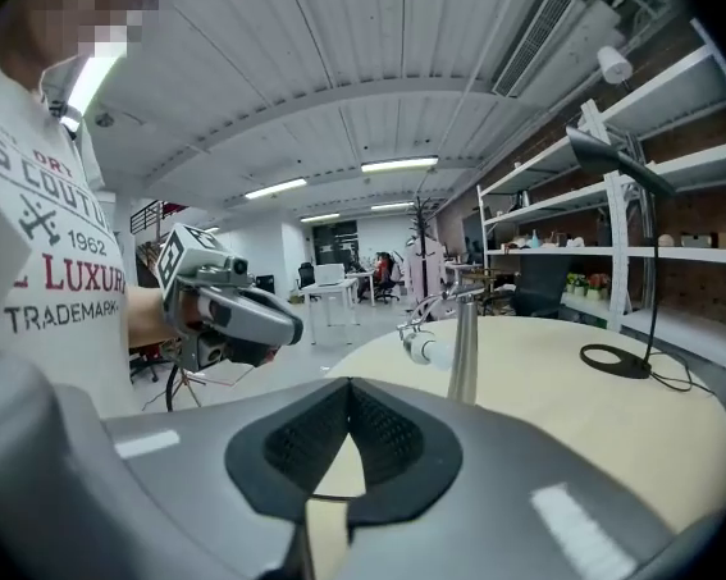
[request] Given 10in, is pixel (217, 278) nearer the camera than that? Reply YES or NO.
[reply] YES
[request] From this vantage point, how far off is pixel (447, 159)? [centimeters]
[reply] roughly 316.3cm
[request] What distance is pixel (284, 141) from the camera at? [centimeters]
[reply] roughly 219.6cm
